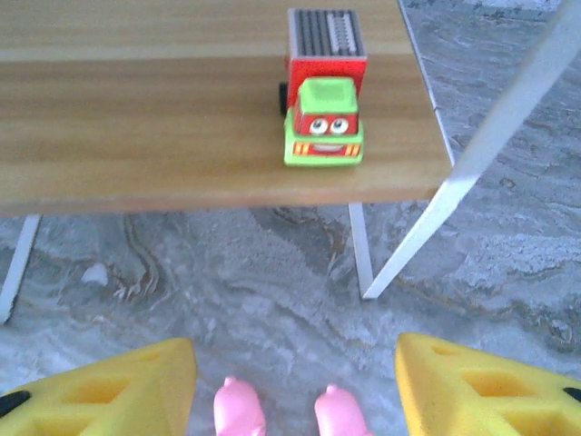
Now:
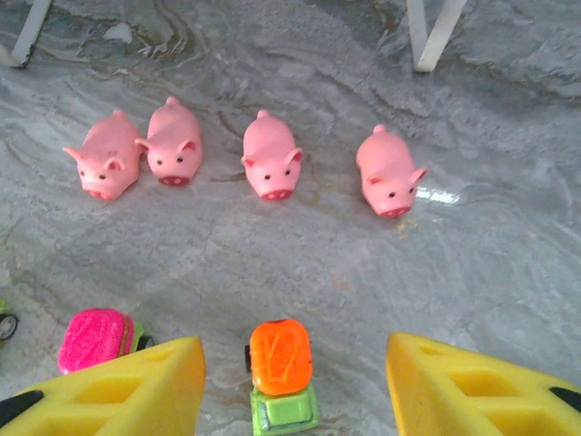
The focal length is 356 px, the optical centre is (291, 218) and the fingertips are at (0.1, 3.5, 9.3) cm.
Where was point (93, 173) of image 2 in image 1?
out of view
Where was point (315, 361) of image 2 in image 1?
out of view
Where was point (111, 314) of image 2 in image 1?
out of view
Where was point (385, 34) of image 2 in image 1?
[333, 257]
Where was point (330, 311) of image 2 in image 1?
out of view
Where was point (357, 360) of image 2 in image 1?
out of view
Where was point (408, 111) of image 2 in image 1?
[358, 341]
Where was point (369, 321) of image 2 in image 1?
out of view
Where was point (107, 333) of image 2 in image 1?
out of view
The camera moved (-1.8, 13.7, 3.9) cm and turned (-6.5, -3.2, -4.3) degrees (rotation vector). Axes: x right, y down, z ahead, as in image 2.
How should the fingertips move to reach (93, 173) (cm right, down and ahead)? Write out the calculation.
In image 1: out of view, so can't triangulate
Depth ≈ 18.9 cm
Right of the camera ≈ -10.7 cm
Down from the camera ≈ -2.4 cm
Offset = (right, down, depth) − fingertips = (-10.7, -2.4, 18.9) − (0.1, 3.5, 9.3) = (-10.8, -5.9, 9.6) cm
Between the fingers? no
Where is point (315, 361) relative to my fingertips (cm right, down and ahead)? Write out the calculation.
In image 1: out of view, so can't triangulate
Depth ≈ 17.7 cm
Right of the camera = (x − centre x) × depth / focal length = (315 − 291) × 17.7 / 356 = 1.2 cm
Down from the camera = (y − centre y) × depth / focal length = (361 − 218) × 17.7 / 356 = 7.1 cm
Offset = (right, down, depth) − fingertips = (1.2, 7.1, 17.7) − (0.1, 3.5, 9.3) = (1.1, 3.6, 8.4) cm
Between the fingers? no
